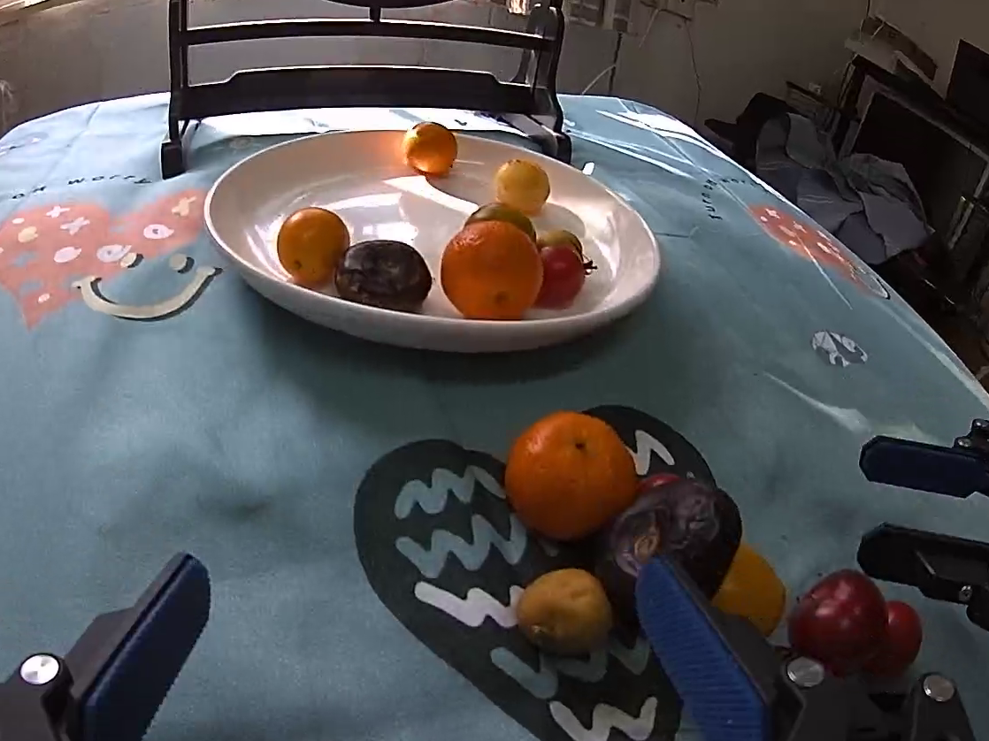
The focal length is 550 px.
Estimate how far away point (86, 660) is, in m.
0.068
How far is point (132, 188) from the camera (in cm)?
33.1
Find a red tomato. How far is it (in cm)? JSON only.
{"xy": [565, 271], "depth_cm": 25.4}
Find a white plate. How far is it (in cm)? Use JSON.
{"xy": [355, 175], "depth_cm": 35.6}
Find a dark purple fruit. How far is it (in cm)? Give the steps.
Location: (388, 275)
Edges: (339, 264), (432, 282)
Span in the image = sqrt((432 - 339)^2 + (282 - 264)^2) = 95 px
True span: about 4.2 cm
Depth = focal length * true span / span in the image = 550 * 4.2 / 95 = 24.3 cm
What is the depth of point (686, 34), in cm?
98.8
